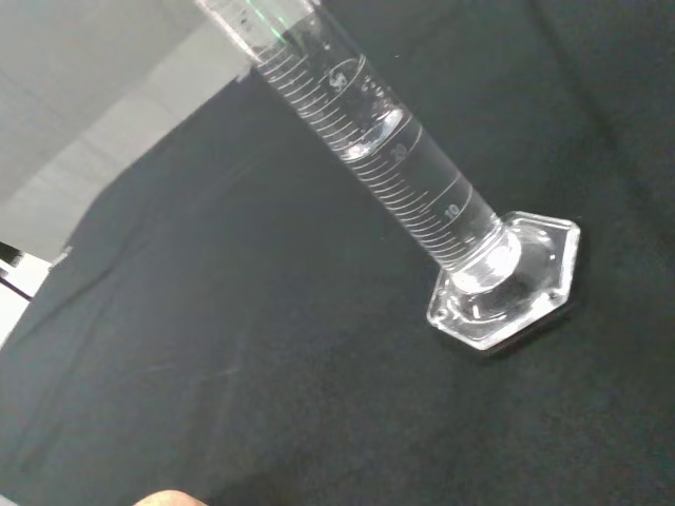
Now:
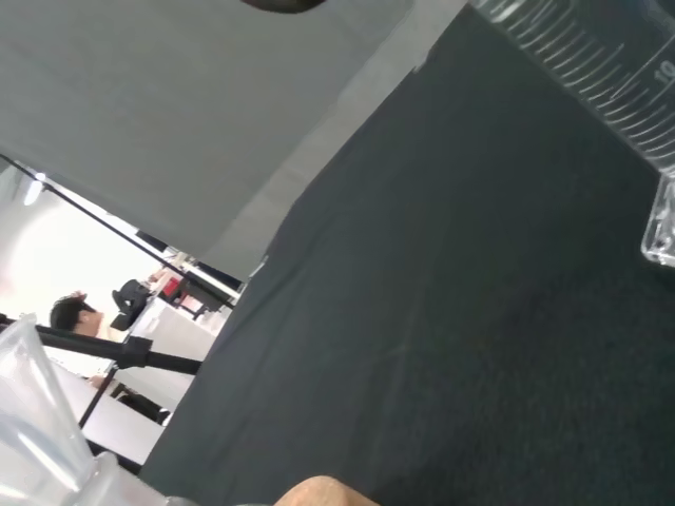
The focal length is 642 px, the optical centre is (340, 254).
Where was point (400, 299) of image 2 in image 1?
[230, 321]
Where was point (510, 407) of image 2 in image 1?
[328, 428]
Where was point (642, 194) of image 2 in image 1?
[430, 266]
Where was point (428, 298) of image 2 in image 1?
[257, 324]
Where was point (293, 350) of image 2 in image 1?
[114, 357]
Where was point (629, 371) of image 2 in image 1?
[414, 407]
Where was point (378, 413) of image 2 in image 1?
[211, 427]
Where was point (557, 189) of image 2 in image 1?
[368, 245]
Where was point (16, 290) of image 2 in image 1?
out of view
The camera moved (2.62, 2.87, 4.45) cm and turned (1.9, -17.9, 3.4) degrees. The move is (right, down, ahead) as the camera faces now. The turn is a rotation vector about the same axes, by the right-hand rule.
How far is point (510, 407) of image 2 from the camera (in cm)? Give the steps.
Same point in image 1: (328, 428)
Lens distortion: small
With the camera's turn undone = (328, 428) rotated by (-1.9, 17.9, -3.4) degrees = (547, 454)
Shift in y = 454 − 407 = 47 px
Pixels from centre = 454 − 254 = 200 px
Depth = (focal length × move down − pixels from centre × move ahead) / shift = (642 × 2.87 − 200 × 4.45) / 47 = (1842.54 − 890) / 47 = 952.54 / 47 = 20.3 cm
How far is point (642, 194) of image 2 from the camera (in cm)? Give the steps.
Same point in image 1: (430, 266)
Lens distortion: small
With the camera's turn undone = (430, 266) rotated by (-1.9, 17.9, -3.4) degrees = (653, 277)
Shift in y = 277 − 194 = 83 px
Pixels from centre = 277 − 254 = 23 px
Depth = (focal length × move down − pixels from centre × move ahead) / shift = (642 × 2.87 − 23 × 4.45) / 83 = (1842.54 − 102.35) / 83 = 1740.19 / 83 = 21.0 cm
